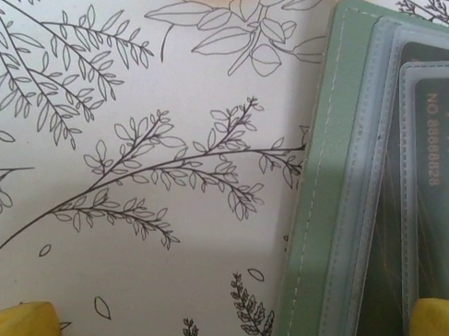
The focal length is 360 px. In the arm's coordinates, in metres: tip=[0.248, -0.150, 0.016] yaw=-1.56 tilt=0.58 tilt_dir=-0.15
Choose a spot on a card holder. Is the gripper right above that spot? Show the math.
Card holder: pixel (309, 241)
Where the gripper would land: (234, 313)
Error right in the image: about 0.019 m
Error up in the image: about 0.020 m
Image right, in the arm's axes = (cos(yaw), sin(yaw)) = (cos(-1.56), sin(-1.56)) = (0.011, -1.000)
Image up, in the arm's axes = (-sin(yaw), cos(yaw)) = (1.000, 0.011)
Move = error right * image right + error up * image up = 0.019 * (0.011, -1.000) + 0.020 * (1.000, 0.011) = (0.020, -0.019) m
New position = tip + move = (0.248, -0.150) + (0.020, -0.019) = (0.268, -0.169) m
Distance to move = sqrt(0.020^2 + (-0.019)^2) = 0.028 m
Lined up (within 0.02 m)? 0.028 >= 0.02, so no
